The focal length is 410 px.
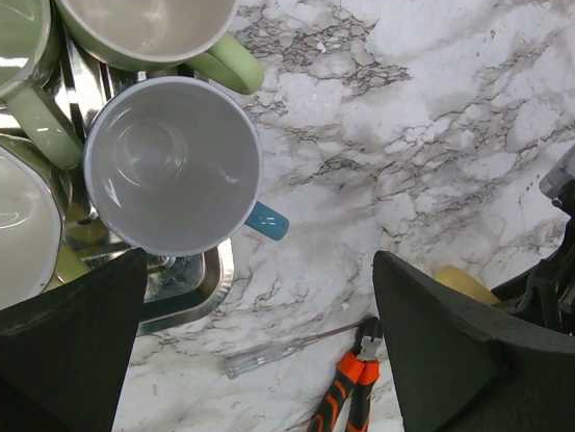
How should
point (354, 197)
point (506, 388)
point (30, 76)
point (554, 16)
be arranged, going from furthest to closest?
1. point (554, 16)
2. point (354, 197)
3. point (30, 76)
4. point (506, 388)

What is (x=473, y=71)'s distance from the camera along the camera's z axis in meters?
0.38

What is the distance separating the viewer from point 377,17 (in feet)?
1.08

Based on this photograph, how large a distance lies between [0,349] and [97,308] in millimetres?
37

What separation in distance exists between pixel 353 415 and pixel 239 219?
28.3 cm

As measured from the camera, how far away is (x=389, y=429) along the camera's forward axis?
43.4 centimetres

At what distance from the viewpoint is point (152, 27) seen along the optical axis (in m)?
0.25

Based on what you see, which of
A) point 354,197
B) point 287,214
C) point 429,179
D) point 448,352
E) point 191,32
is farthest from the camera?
point 429,179

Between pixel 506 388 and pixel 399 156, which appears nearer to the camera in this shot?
pixel 506 388

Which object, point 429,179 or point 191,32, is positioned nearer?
point 191,32

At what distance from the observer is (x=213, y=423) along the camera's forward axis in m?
0.34

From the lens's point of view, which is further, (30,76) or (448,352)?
(30,76)

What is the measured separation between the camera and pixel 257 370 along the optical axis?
34.9 cm

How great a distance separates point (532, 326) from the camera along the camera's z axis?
0.08 m

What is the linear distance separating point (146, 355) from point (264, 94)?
0.21 m

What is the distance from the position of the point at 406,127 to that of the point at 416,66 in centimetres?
5.3

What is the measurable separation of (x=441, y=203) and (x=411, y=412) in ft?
1.04

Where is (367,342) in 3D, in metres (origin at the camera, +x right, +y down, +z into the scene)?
(0.073, 0.116, 0.377)

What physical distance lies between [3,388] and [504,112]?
0.45 meters

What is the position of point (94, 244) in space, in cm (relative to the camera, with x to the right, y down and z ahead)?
(-13.1, 1.9, 27.3)

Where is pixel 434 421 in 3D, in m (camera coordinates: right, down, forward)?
(0.034, 0.047, 0.094)

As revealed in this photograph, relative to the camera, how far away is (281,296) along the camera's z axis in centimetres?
34.5

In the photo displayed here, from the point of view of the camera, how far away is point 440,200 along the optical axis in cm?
39.8
